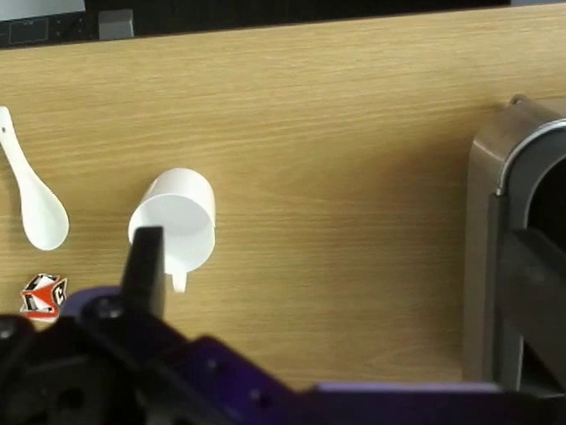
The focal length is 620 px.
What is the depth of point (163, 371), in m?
0.091
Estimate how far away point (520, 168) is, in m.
0.441
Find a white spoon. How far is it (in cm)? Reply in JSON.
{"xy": [46, 225], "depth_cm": 59.1}
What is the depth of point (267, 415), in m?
0.082
